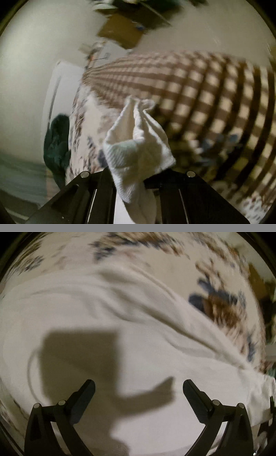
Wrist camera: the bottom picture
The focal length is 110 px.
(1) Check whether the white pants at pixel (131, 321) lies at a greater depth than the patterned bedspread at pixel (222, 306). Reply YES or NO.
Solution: NO
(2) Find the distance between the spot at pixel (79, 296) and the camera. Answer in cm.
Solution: Estimated at 11.0 centimeters.
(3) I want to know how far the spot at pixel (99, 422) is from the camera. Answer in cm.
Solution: Maybe 10.8 centimeters.
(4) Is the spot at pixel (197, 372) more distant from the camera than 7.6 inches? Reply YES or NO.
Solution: NO
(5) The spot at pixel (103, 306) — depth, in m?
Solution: Somewhere near 0.116 meters.
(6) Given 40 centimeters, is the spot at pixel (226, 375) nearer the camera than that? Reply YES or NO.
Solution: YES
